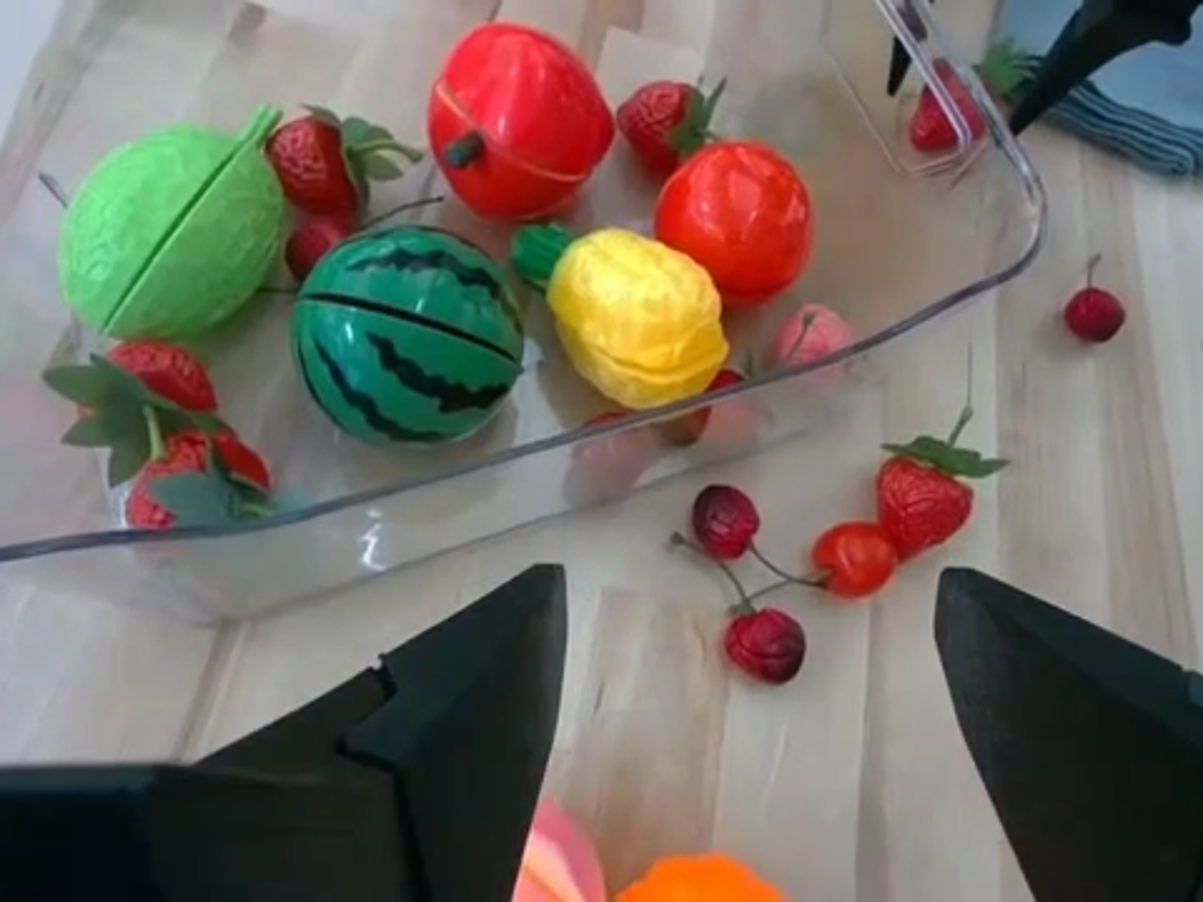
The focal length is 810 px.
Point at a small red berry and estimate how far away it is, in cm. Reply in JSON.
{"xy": [765, 642], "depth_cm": 23.7}
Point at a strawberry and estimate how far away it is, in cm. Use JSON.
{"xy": [327, 149], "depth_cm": 24.9}
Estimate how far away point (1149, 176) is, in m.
0.375
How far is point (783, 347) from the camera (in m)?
0.273
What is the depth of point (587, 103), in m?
0.255
